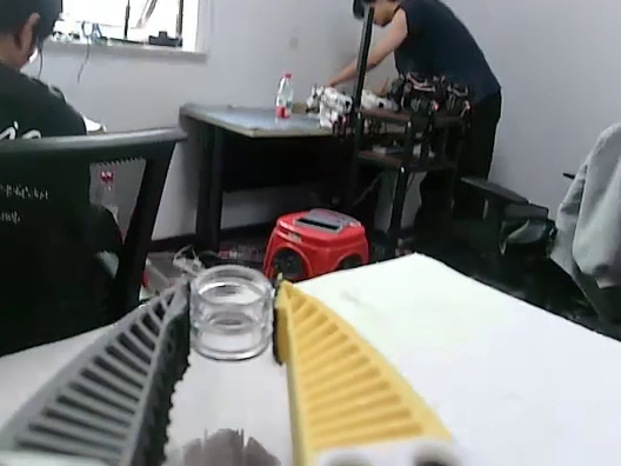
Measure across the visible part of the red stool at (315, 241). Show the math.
Actual size: about 31.7 cm
Edges: (266, 254), (363, 230)
Apparent size = sqrt((363 - 266)^2 + (254 - 230)^2) = 100 px
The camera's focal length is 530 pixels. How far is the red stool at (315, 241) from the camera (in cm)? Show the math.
Distance from the camera = focal length * actual size / apparent size = 530 * 31.7 / 100 = 168.0 cm
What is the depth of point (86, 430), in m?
0.08
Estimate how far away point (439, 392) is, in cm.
41.8
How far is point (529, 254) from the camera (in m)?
1.65
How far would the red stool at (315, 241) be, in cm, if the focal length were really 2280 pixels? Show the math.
Distance from the camera = focal length * actual size / apparent size = 2280 * 31.7 / 100 = 722.8 cm
